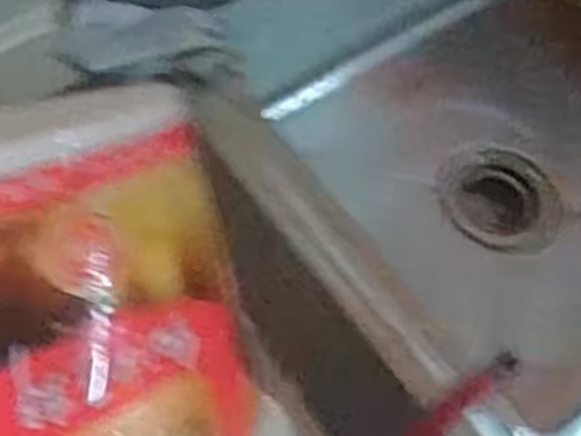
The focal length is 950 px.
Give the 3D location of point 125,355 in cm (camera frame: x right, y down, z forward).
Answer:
(-6.7, 5.5, 37.9)

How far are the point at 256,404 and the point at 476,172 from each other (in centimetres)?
58.8

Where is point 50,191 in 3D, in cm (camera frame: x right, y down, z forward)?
(-9.2, -1.0, 35.9)

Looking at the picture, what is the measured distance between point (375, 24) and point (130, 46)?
12.66 inches

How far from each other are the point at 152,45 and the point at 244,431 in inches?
14.68

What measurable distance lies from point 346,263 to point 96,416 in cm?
32.9

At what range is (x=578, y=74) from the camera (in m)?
1.061

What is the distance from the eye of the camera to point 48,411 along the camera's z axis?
36.2cm

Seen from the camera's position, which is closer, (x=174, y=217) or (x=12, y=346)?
(x=12, y=346)

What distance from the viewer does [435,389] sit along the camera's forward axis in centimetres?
63.4

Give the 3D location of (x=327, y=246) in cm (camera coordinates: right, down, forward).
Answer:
(2.5, 2.0, 68.0)

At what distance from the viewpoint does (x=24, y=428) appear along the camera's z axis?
36.0cm

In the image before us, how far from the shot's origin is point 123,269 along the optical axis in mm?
380

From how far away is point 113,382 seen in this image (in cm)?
37.5

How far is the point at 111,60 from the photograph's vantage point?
27.86 inches

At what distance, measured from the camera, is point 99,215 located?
1.216 feet

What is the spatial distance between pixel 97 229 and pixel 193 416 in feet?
0.307

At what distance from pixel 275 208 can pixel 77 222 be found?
13.12 inches

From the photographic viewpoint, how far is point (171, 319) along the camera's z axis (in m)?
0.396
